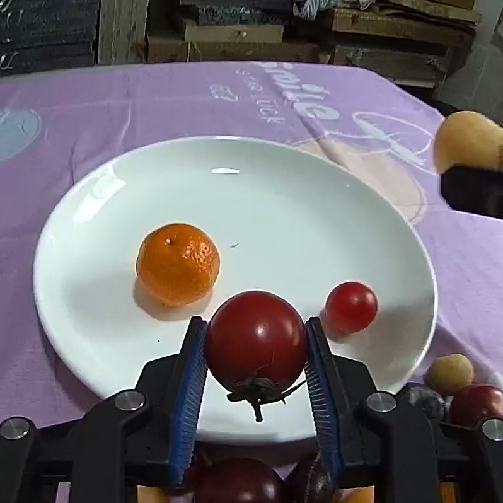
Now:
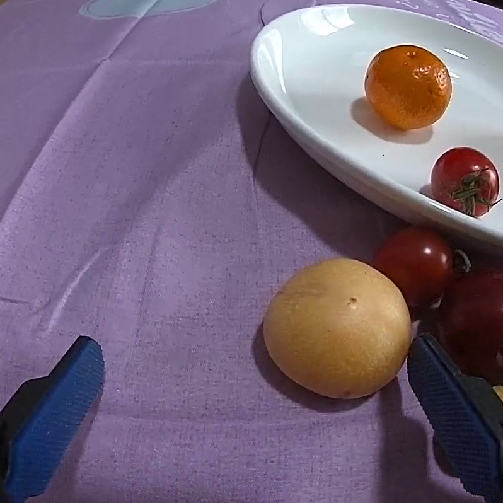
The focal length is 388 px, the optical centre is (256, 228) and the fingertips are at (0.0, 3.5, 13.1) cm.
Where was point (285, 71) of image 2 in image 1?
[63, 267]
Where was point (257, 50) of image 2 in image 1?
[38, 249]
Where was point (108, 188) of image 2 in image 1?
out of view
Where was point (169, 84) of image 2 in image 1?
out of view
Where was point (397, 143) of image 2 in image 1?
[173, 321]
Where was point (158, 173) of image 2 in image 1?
out of view
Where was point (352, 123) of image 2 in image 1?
[133, 307]
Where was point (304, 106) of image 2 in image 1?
[85, 301]
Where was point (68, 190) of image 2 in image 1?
out of view
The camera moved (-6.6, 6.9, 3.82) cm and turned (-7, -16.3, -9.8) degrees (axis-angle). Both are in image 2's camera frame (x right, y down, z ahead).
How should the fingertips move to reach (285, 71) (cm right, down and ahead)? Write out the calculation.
In image 1: (63, 267)
Lens distortion: too large to triangulate
Depth by eye ≈ 21.7 cm
Right of the camera ≈ 1.7 cm
Down from the camera ≈ -9.4 cm
Offset = (right, down, depth) − fingertips = (1.7, -9.4, 21.7) − (0.0, 3.5, 13.1) = (1.7, -12.9, 8.6) cm
Would the fingertips close on that exact spot? no
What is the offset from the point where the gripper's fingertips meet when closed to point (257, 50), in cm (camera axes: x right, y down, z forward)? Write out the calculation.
In image 1: (38, 249)
Lens distortion: too large to triangulate
Depth by eye ≈ 19.3 cm
Right of the camera ≈ 0.0 cm
Down from the camera ≈ -9.6 cm
Offset = (right, down, depth) − fingertips = (0.0, -9.6, 19.3) − (0.0, 3.5, 13.1) = (0.0, -13.1, 6.2) cm
Would the fingertips close on that exact spot? no
